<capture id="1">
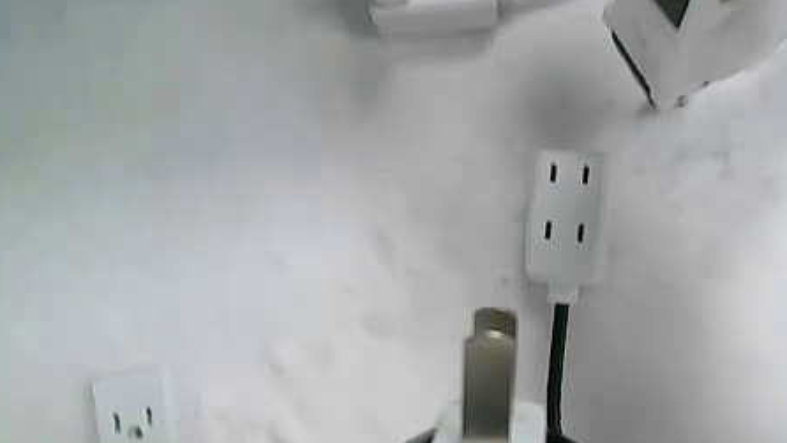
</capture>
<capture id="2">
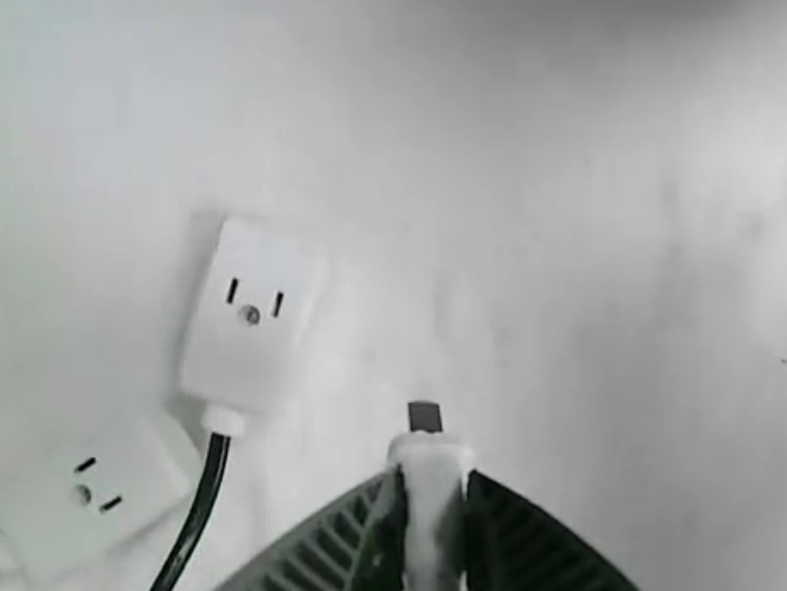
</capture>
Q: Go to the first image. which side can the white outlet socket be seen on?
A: right
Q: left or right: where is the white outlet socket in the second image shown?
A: left
